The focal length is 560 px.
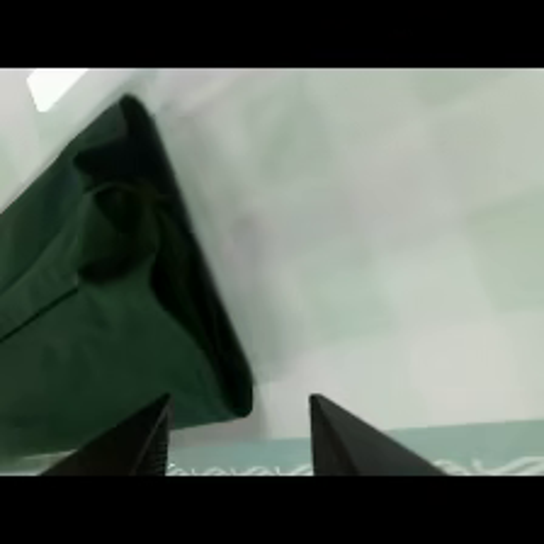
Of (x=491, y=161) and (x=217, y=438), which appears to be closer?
(x=491, y=161)

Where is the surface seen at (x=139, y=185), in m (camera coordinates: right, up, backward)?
(-0.052, 0.062, -0.298)

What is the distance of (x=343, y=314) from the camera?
250 millimetres

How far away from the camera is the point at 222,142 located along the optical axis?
0.274 metres

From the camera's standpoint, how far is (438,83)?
20.3 cm

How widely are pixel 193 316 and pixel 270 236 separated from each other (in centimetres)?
6.0

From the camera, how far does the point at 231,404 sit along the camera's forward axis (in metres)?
0.297

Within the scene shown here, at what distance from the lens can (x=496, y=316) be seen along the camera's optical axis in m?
0.208

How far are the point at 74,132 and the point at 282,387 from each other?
0.663ft

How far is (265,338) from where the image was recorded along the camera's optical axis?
282 millimetres

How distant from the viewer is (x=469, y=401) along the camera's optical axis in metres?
0.220

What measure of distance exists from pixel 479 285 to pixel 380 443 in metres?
0.091

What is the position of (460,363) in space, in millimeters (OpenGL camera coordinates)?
(88, -24, -220)

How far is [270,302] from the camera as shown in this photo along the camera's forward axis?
27.5 cm

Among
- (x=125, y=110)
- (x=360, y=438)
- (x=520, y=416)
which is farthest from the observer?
(x=125, y=110)

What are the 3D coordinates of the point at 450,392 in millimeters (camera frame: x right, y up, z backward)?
(86, -36, -225)

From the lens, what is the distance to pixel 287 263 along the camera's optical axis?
0.867 ft

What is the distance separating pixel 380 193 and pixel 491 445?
0.109 m

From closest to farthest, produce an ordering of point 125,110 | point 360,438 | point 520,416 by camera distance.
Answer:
point 360,438
point 520,416
point 125,110

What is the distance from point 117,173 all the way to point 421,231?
165 mm

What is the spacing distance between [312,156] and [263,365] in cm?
10.8

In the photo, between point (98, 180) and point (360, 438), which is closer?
point (360, 438)

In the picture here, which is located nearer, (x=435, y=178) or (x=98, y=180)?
(x=435, y=178)
